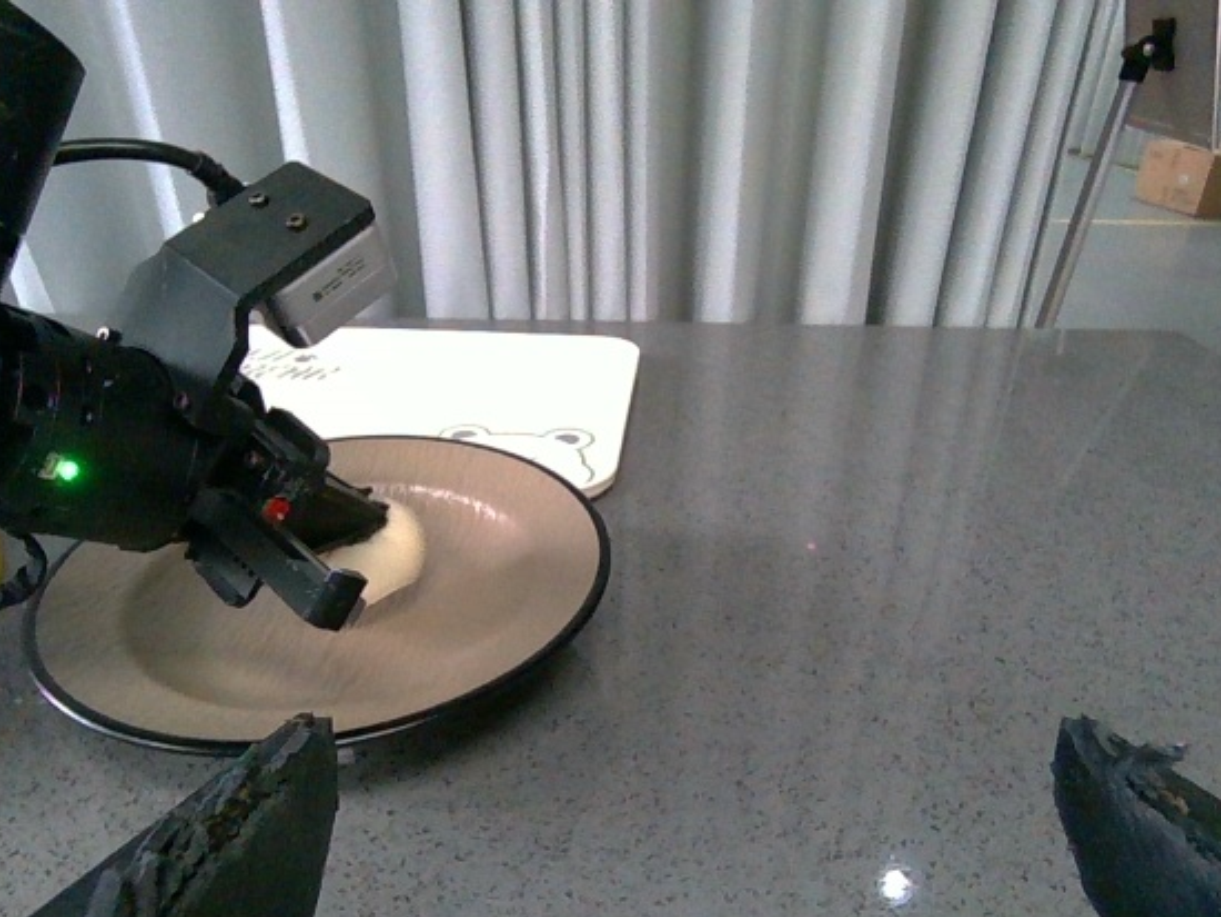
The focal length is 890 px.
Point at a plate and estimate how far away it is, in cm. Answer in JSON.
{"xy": [471, 602], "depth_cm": 37.6}
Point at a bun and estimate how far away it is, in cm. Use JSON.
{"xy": [400, 547], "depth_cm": 34.9}
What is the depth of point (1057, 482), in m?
0.514
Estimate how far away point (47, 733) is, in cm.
33.2
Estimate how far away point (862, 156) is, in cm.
71.1
